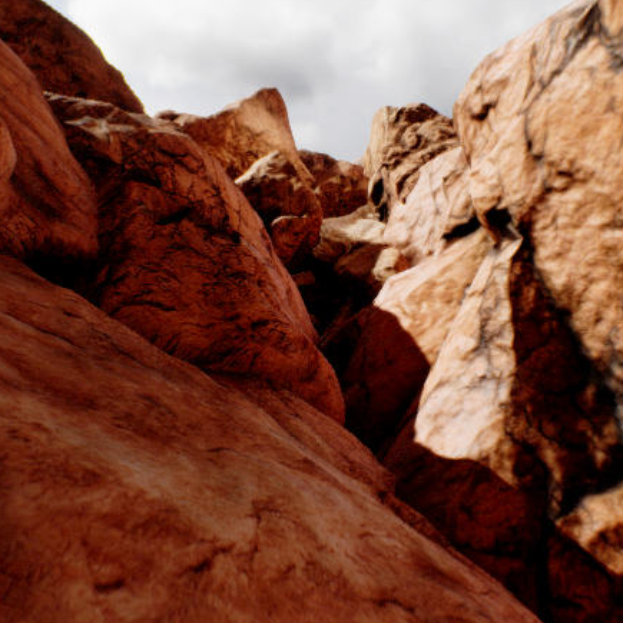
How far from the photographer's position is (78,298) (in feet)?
29.3

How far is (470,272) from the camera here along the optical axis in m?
20.1

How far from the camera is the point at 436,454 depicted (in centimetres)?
1404

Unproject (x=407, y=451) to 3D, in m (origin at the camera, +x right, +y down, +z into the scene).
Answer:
(3.00, 4.30, 15.02)

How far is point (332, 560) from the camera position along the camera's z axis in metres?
5.65

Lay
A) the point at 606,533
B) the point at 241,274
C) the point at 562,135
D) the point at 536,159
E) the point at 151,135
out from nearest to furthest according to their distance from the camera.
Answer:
the point at 606,533
the point at 562,135
the point at 536,159
the point at 241,274
the point at 151,135

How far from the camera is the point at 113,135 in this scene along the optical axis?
1841 centimetres

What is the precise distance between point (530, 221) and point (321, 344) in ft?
45.5

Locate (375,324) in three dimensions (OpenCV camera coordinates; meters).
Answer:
(2.98, 0.47, 21.59)

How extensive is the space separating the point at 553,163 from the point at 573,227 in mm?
2114

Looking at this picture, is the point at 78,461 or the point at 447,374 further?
the point at 447,374

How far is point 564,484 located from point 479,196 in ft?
32.3

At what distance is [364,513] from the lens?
758cm

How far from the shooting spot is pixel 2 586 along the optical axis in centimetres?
342

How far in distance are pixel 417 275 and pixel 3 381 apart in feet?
63.1

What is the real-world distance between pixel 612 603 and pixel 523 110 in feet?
46.0

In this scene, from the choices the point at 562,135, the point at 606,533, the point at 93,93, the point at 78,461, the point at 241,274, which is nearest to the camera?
the point at 78,461

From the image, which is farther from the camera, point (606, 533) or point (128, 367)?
point (606, 533)

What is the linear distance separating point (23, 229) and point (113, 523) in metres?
9.64

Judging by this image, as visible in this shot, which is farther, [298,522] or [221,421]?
[221,421]

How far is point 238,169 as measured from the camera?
5465 centimetres

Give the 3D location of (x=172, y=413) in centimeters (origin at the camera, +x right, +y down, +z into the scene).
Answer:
(-205, 145, 690)

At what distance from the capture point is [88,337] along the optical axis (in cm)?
804
